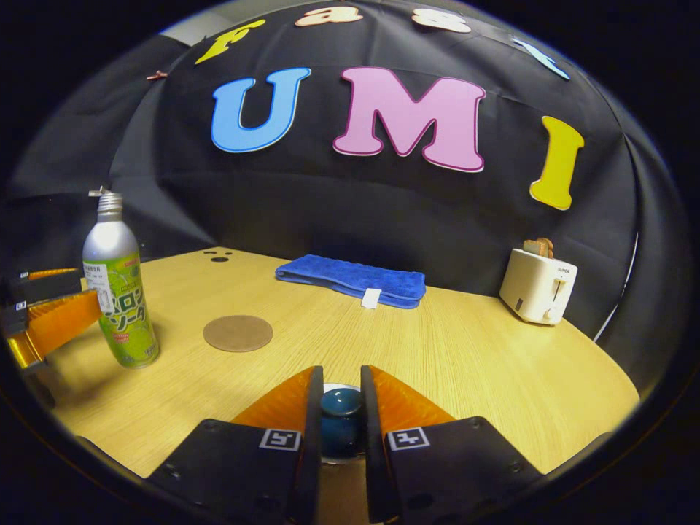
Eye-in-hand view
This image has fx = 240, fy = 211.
Tell me the distance from the viewpoint to the spot at (467, 265).
23.8 inches
What is the distance between the camera and the spot at (480, 378)?
9.1 inches
how far away is the spot at (537, 292) from the camera in this shot
15.4 inches
The spot at (294, 121) — depth?
20.3 inches
